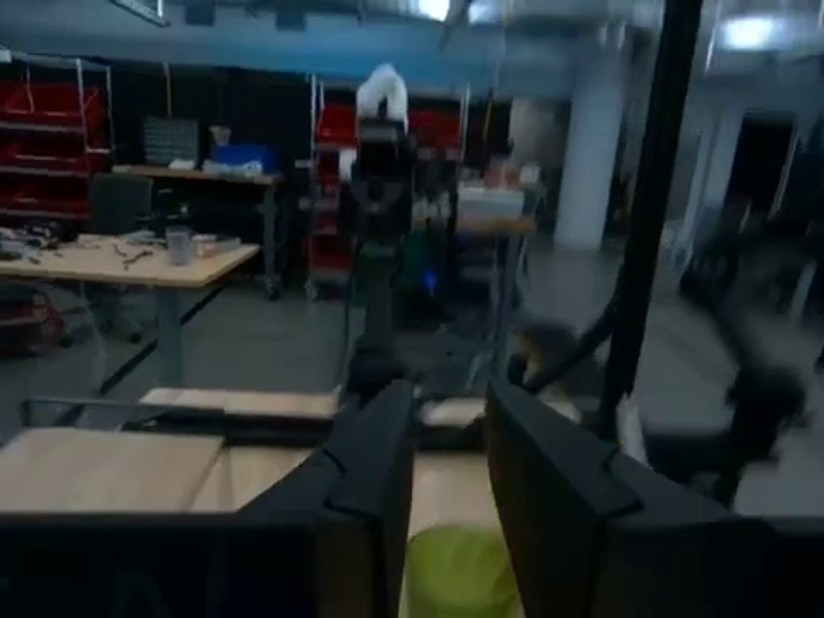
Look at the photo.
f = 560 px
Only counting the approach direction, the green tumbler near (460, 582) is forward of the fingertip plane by 24 cm.
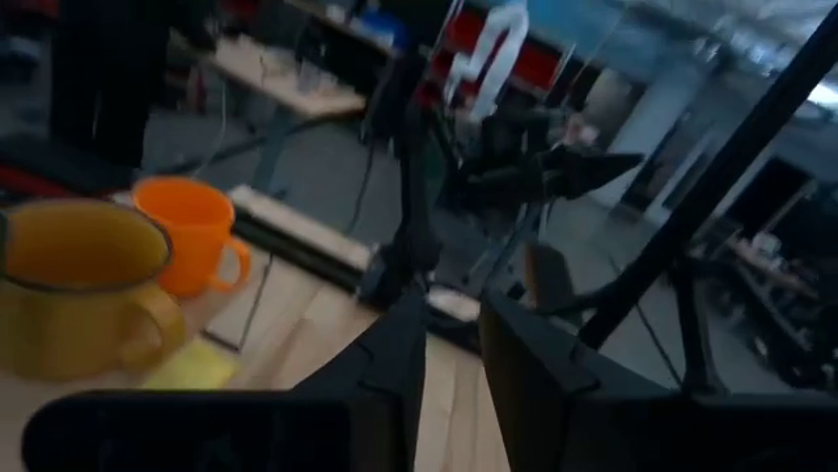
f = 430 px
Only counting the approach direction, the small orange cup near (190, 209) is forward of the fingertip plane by 33 cm.
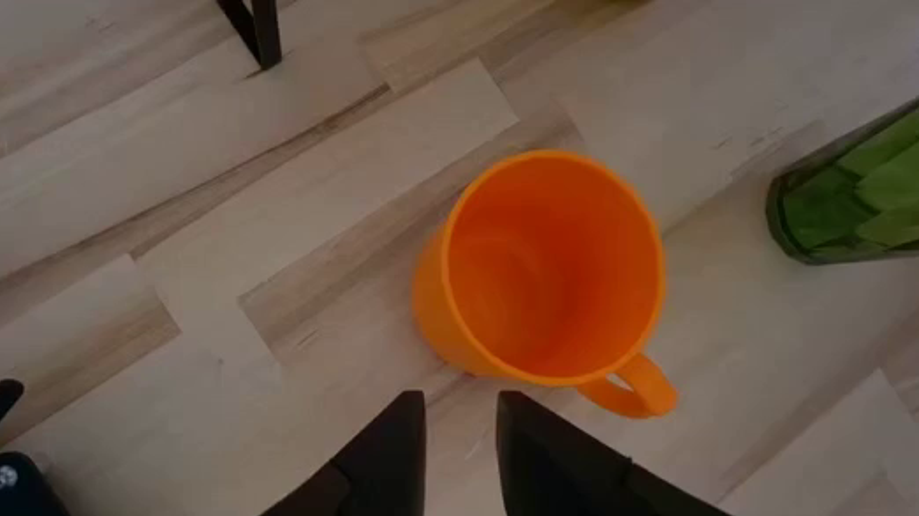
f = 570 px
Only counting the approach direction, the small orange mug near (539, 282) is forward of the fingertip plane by 18 cm.
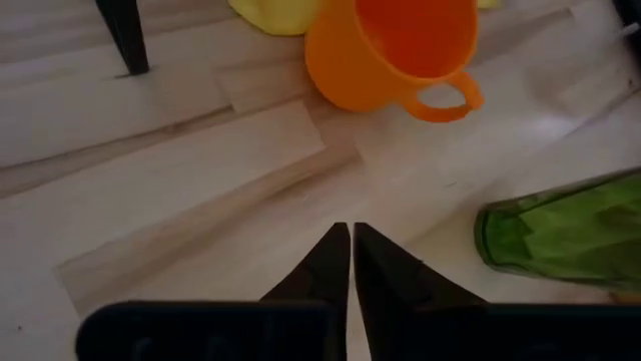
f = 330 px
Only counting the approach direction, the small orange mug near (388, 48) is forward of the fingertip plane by 17 cm.
